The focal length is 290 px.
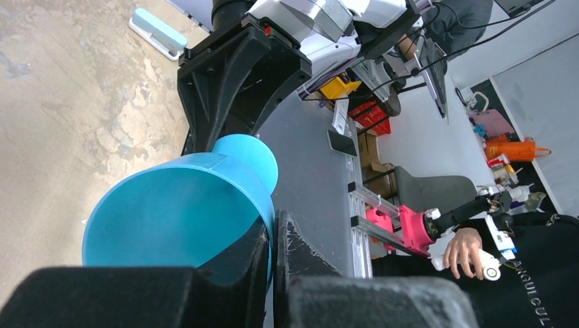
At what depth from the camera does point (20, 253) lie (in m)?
0.334

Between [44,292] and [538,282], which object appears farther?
[538,282]

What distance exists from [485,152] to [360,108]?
118.4 cm

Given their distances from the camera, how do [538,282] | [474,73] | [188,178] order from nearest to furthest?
[188,178] → [538,282] → [474,73]

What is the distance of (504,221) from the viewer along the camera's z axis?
78.4 cm

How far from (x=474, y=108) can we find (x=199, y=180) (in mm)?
3185

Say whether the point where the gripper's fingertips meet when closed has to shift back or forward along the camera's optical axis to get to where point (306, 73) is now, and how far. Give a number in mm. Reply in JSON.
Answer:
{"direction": "forward", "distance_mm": 122}

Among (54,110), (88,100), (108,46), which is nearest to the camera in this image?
(54,110)

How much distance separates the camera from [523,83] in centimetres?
260.3

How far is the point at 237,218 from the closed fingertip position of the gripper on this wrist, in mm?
40

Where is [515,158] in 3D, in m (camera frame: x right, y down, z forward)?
(1.785, -0.064, 2.335)

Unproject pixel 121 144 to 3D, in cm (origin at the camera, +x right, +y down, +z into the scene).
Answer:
(-27.5, -3.6, 46.5)

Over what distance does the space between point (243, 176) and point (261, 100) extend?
0.529 feet

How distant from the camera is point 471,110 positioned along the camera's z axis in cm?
273.6

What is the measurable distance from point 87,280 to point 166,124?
55.5cm

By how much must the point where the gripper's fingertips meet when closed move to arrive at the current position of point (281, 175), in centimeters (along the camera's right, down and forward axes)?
(-2.2, -0.5, 55.6)

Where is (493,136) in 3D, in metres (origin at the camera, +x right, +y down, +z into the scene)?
(1.773, -0.270, 2.576)

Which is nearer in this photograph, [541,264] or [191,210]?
[191,210]

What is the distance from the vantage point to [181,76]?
26.9cm

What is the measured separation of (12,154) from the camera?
0.362 m

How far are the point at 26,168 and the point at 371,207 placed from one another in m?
0.850

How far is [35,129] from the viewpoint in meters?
0.388

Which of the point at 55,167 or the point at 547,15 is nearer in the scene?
the point at 55,167

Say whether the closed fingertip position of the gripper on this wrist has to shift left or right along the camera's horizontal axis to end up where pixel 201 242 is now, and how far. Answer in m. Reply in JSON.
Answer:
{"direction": "left", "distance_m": 0.046}

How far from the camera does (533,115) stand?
2455mm

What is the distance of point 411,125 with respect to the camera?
9.570ft

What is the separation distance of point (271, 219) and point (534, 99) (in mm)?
3204
